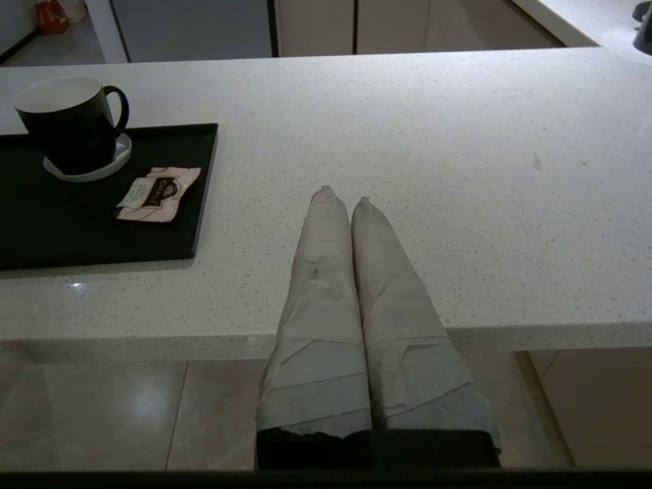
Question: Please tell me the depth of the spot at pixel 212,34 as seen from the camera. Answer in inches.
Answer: 66.6 in

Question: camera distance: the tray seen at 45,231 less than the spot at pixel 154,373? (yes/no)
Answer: Yes

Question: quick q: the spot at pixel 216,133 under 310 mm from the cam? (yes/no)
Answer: No

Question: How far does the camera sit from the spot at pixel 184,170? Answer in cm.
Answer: 50.9 cm

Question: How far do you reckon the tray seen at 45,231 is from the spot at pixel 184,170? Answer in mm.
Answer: 160 mm

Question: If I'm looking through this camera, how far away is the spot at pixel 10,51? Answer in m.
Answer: 3.275 m

